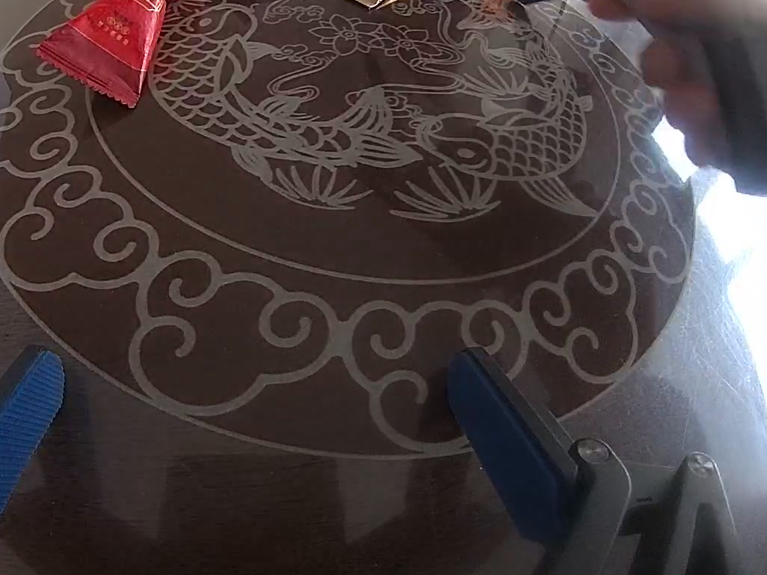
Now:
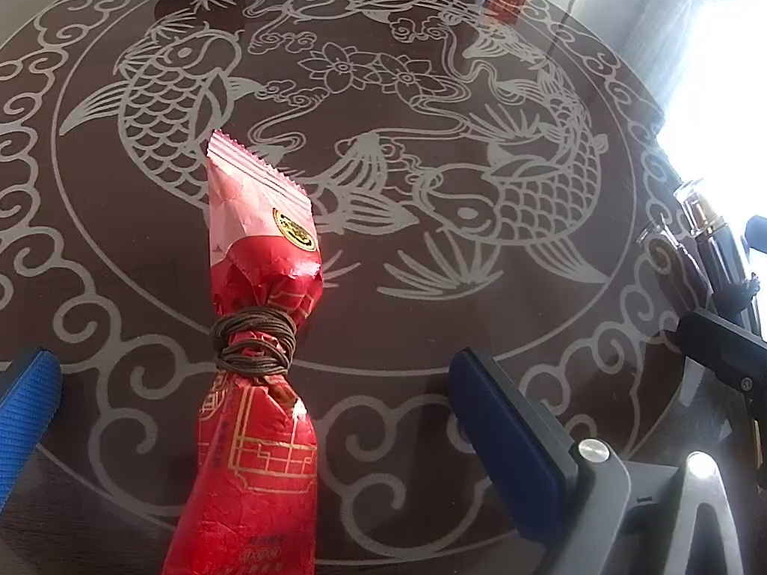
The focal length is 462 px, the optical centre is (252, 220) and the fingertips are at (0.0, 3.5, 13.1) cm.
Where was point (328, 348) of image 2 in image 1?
[348, 259]
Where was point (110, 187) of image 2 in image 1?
[143, 131]
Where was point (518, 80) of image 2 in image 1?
[507, 48]
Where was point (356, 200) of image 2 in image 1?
[366, 139]
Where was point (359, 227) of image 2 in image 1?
[371, 161]
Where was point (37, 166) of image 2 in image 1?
[72, 116]
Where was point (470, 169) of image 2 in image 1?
[466, 118]
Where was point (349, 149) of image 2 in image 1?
[358, 99]
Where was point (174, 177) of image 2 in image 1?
[203, 122]
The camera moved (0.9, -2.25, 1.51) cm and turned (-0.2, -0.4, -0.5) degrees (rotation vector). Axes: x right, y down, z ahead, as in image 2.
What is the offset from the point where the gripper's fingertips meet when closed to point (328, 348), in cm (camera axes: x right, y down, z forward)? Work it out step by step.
Same point in image 1: (348, 259)
Lens distortion: small
With the camera's turn undone = (348, 259) rotated by (0.2, 0.4, 0.5) degrees = (351, 258)
Disparity in y = 258 - 348 = -90 px
Pixels from centre = 258 - 220 = 38 px
Depth = (focal length × move down - pixels from centre × move ahead) / disparity = (462 × (-2.25) - 38 × 1.51) / (-90) = (-1039.5 - 57.38) / (-90) = -1096.88 / (-90) = 12.2 cm
Right of the camera ≈ 2.1 cm
Down from the camera ≈ 3.5 cm
From the fingertips = (right, down, depth) - fingertips = (2.1, 3.5, 12.2) - (0.0, 3.5, 13.1) = (2.1, 0.0, -0.9) cm
Is that point where the fingertips would close? maybe
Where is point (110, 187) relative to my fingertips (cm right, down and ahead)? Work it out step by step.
Same point in image 1: (143, 131)
Lens distortion: small
With the camera's turn undone = (143, 131) rotated by (0.2, 0.4, 0.5) degrees = (147, 129)
Disparity in y = 129 - 187 = -58 px
Pixels from centre = 129 - 220 = -91 px
Depth = (focal length × move down - pixels from centre × move ahead) / disparity = (462 × (-2.25) - (-91) × 1.51) / (-58) = (-1039.5 - (-137.41)) / (-58) = -902.09 / (-58) = 15.6 cm
Right of the camera ≈ -5.0 cm
Down from the camera ≈ -1.2 cm
From the fingertips = (right, down, depth) - fingertips = (-5.0, -1.2, 15.6) - (0.0, 3.5, 13.1) = (-5.0, -4.7, 2.5) cm
Is that point where the fingertips would close? no
